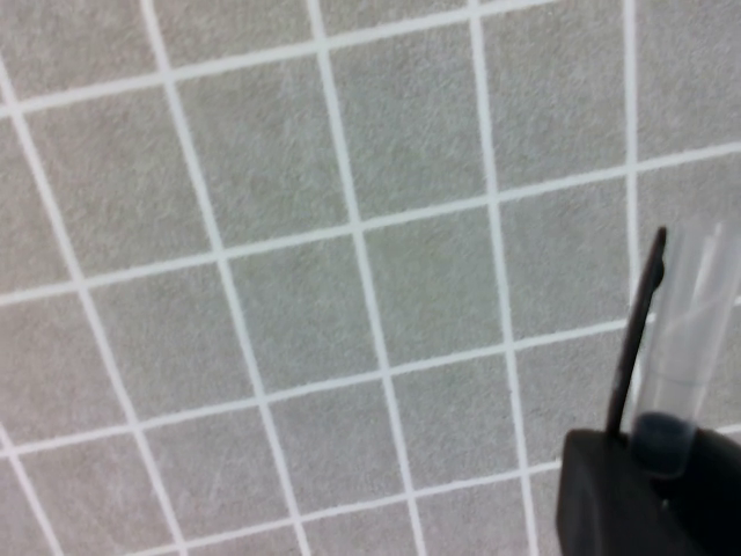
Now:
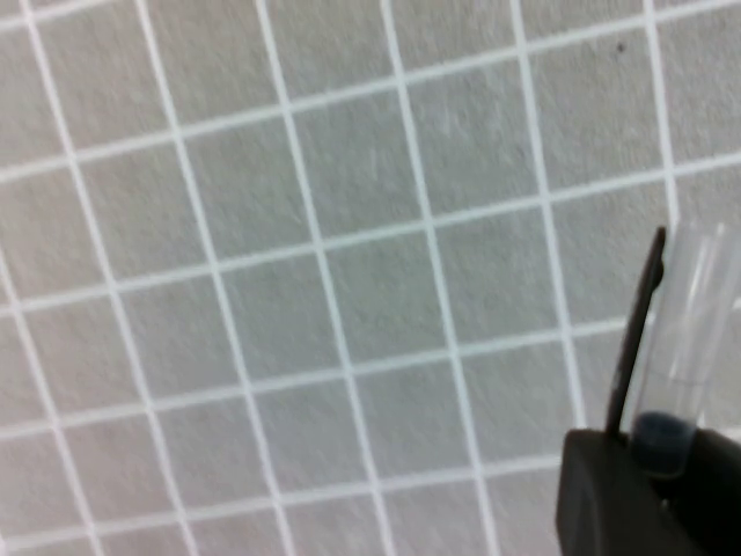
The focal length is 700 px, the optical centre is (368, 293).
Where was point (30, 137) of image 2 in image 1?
out of view
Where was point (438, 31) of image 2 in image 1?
out of view
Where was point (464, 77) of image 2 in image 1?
out of view
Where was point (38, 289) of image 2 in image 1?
out of view
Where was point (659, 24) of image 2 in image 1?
out of view
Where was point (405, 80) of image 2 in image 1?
out of view
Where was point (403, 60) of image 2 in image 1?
out of view
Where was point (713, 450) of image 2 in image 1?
on the gripper
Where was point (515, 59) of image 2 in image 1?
out of view
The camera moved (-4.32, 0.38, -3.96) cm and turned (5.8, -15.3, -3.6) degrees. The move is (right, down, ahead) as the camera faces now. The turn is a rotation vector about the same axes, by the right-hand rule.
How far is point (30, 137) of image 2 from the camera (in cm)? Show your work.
In image 1: out of view, so can't triangulate
Depth by eye ≈ 24.7 cm
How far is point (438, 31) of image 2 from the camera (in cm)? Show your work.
In image 1: out of view, so can't triangulate
Depth by eye ≈ 21.7 cm
